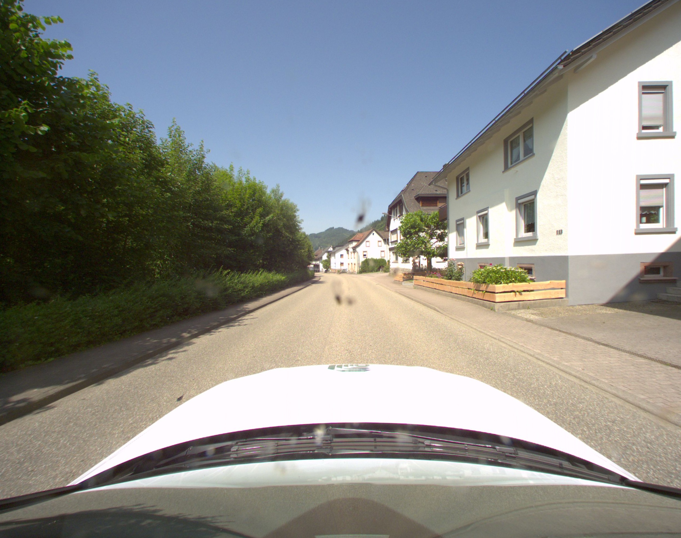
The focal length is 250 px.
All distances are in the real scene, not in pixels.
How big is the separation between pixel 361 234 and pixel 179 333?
6829cm

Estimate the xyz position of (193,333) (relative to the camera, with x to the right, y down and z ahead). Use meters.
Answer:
(-3.90, 1.67, 6.55)

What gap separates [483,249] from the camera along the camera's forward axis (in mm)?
12908

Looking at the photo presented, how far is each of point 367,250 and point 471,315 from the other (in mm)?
60913

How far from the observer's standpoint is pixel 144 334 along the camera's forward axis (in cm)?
650

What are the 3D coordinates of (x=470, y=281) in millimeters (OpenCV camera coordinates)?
(5064, 552, 10306)

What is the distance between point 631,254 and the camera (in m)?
8.08

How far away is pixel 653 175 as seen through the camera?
26.5 feet

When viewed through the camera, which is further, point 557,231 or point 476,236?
point 476,236

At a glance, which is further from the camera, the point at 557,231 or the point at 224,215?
the point at 224,215

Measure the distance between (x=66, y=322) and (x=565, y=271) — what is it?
12966 mm

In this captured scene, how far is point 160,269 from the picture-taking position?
14143 mm

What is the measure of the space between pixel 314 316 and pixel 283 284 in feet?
43.9

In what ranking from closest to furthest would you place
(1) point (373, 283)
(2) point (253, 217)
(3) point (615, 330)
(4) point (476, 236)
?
(3) point (615, 330), (4) point (476, 236), (2) point (253, 217), (1) point (373, 283)

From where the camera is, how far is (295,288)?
68.2ft

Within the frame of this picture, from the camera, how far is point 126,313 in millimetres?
6141

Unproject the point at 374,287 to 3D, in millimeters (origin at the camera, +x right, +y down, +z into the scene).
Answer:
(2391, 1608, 20589)

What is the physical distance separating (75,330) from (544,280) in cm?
1216

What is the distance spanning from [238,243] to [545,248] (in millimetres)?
18418

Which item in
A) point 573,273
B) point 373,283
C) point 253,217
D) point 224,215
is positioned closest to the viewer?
point 573,273

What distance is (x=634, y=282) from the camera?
26.6 ft

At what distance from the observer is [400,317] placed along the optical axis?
8.02 meters

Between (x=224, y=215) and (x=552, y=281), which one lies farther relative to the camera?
(x=224, y=215)
